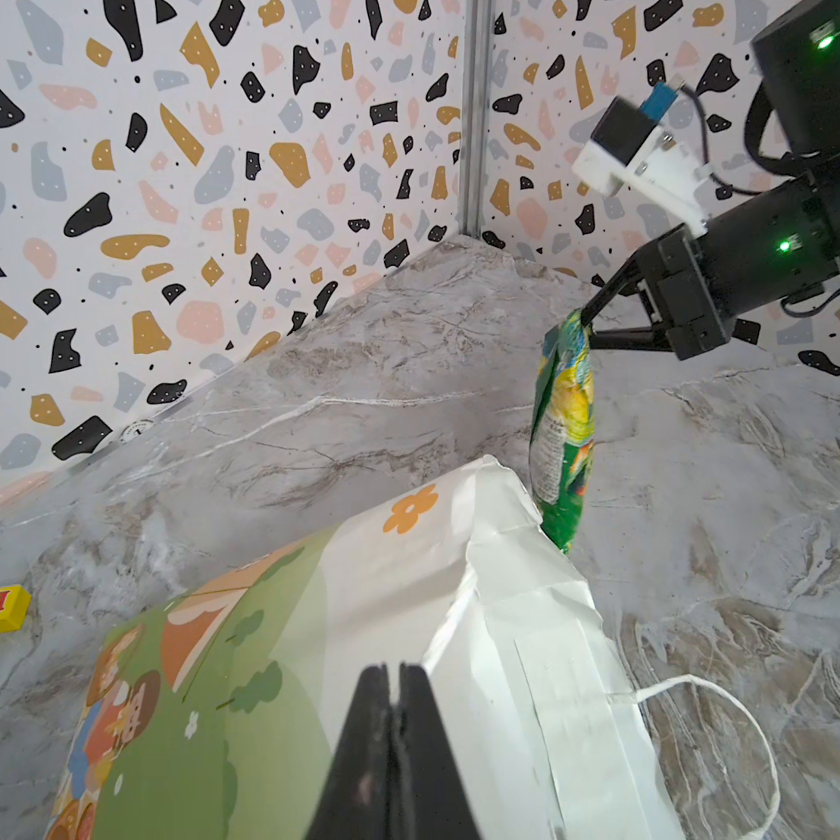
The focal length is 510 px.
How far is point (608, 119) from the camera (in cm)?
29.1
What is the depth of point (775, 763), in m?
0.331
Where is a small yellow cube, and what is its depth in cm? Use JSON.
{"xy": [3, 604], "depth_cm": 40.7}
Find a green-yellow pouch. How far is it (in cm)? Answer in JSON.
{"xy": [563, 425], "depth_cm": 29.3}
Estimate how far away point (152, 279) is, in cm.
54.2
